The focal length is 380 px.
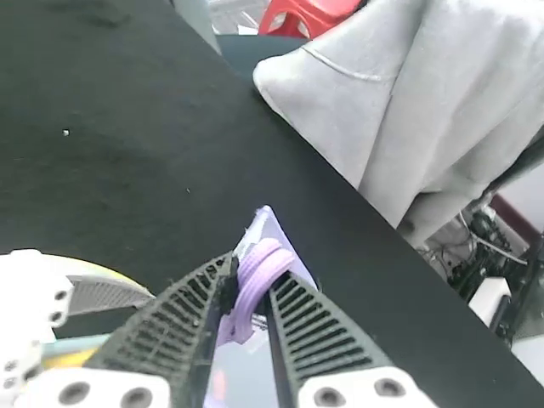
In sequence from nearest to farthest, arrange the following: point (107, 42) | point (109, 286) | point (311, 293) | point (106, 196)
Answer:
1. point (311, 293)
2. point (109, 286)
3. point (106, 196)
4. point (107, 42)

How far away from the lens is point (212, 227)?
16.87 inches

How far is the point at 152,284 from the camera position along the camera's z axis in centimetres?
37.9

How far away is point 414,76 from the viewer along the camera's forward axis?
16.10 inches

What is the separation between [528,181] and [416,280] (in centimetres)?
108.2

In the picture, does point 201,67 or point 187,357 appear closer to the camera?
point 187,357

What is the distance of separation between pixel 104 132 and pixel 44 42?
15.5 centimetres

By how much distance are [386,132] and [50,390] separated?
45.4cm

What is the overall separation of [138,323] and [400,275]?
429 millimetres

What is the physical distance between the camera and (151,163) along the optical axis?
44.6 centimetres

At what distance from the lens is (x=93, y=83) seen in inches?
18.72

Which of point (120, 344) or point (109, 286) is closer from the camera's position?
point (120, 344)

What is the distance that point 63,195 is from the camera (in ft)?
1.307

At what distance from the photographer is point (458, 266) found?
1.178 m

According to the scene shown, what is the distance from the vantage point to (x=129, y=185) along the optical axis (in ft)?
1.392

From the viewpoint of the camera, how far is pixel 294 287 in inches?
4.61

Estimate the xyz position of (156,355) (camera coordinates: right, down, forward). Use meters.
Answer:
(-0.025, 0.035, 0.088)

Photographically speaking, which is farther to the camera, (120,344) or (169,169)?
(169,169)

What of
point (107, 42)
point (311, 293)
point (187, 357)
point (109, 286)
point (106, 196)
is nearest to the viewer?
point (187, 357)

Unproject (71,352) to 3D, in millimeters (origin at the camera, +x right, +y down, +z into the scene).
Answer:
(-104, 81, 206)

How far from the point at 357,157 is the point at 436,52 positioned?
0.152 metres

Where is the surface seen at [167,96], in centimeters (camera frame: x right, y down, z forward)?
(-13.0, -13.4, 50.0)

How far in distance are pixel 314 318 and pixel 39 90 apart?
0.472 m
